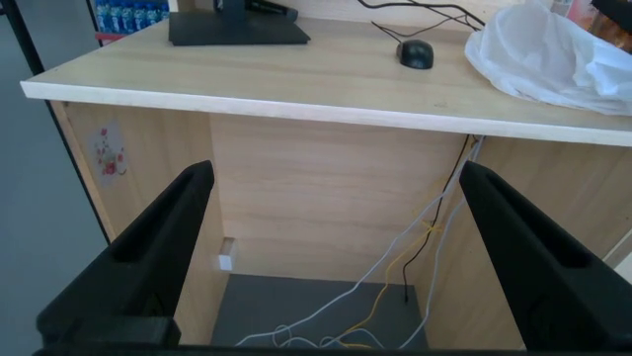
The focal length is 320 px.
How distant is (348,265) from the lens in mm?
1276

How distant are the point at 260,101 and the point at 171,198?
263 mm

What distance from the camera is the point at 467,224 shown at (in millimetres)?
938

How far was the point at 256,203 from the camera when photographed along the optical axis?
108.8 cm

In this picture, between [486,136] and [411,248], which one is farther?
[411,248]

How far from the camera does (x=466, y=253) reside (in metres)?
0.939

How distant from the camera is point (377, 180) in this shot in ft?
3.345

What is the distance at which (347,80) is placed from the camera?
430 millimetres

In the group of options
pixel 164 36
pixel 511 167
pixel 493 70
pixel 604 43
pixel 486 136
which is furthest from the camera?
pixel 486 136

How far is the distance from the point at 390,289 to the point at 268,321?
48.6 centimetres

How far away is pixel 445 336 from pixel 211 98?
1.041 meters

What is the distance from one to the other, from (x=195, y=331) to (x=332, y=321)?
0.479 meters

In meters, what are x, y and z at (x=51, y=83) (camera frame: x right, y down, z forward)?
(-0.288, -0.112, 0.346)

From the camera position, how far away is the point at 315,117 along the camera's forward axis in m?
0.360

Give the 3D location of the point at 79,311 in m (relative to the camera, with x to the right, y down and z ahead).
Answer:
(-0.049, 0.026, 0.067)

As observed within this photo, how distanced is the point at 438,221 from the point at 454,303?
0.837ft

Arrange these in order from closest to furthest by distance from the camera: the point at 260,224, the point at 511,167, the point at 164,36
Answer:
the point at 164,36 < the point at 511,167 < the point at 260,224

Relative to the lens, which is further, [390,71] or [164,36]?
[164,36]

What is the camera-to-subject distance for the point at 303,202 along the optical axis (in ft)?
3.550

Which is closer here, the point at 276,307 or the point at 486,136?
the point at 486,136

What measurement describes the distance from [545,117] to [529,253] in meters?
0.376

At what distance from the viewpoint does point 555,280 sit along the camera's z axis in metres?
0.081

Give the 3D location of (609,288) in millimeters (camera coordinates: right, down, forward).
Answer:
(68, 23, 77)
